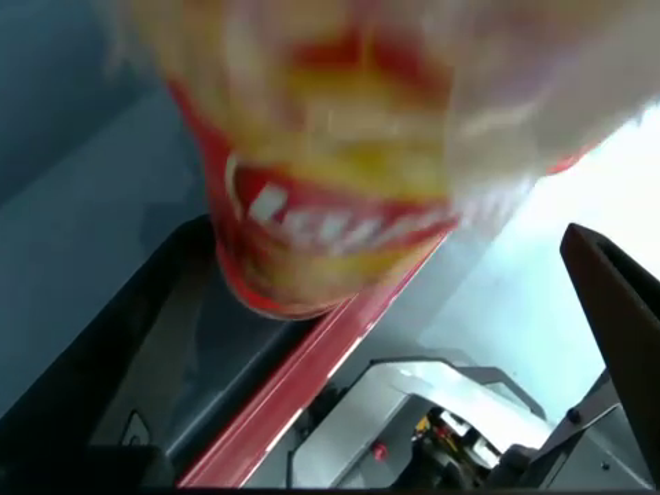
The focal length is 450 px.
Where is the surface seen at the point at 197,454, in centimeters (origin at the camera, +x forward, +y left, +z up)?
(19.5, 5.6, -8.8)

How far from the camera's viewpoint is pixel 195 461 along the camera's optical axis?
0.194 meters

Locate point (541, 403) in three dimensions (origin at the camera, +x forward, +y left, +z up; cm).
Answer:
(106.7, -51.1, -37.9)

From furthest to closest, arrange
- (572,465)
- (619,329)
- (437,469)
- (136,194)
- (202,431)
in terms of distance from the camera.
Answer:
(437,469)
(572,465)
(136,194)
(202,431)
(619,329)

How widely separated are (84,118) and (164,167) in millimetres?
51

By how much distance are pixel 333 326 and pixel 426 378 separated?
33.06 inches

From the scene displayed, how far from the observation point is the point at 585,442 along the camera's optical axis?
32.4 centimetres

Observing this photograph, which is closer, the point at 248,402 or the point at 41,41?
the point at 248,402

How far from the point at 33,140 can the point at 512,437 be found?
1.035 m

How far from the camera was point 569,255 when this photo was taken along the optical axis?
0.123 metres

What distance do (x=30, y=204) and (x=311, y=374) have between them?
6.26 inches

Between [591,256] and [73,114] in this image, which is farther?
[73,114]

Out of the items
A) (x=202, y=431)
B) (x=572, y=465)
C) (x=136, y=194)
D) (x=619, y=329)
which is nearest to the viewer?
(x=619, y=329)

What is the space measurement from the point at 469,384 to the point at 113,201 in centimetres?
93.3

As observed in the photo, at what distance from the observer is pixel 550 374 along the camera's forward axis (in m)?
1.137

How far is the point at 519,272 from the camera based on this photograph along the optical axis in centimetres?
127.4

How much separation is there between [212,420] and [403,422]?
0.856m

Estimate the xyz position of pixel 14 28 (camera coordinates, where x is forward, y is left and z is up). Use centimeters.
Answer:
(26.2, 17.1, 11.9)

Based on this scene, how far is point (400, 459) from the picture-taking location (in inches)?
37.61

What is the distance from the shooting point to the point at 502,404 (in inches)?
39.22

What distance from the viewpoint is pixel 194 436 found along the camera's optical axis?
196mm

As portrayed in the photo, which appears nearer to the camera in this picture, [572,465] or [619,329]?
[619,329]

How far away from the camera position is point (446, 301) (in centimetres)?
121.3
